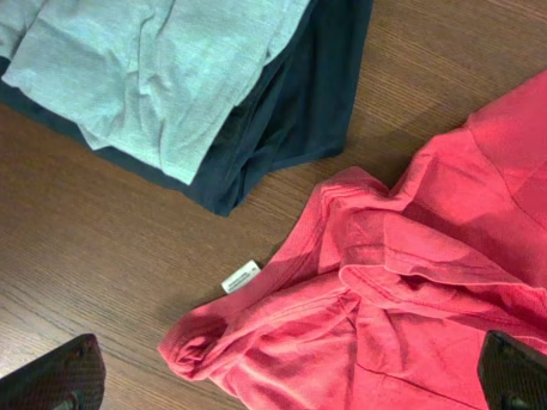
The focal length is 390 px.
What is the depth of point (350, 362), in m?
0.305
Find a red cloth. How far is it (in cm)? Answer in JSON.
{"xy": [515, 243], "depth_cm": 30.1}
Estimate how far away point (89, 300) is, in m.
0.321
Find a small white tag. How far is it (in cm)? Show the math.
Location: (249, 270)
Opposite edges: (225, 289), (256, 265)
Size in pixels = √((256 - 225)² + (289 - 265)²) = 39 px
True size ≈ 3.2 cm
Depth = focal length · true size / size in pixels = 390 · 3.2 / 39 = 32.0 cm
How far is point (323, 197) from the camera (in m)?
0.289
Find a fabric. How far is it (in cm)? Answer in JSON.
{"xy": [284, 129], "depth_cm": 28.5}
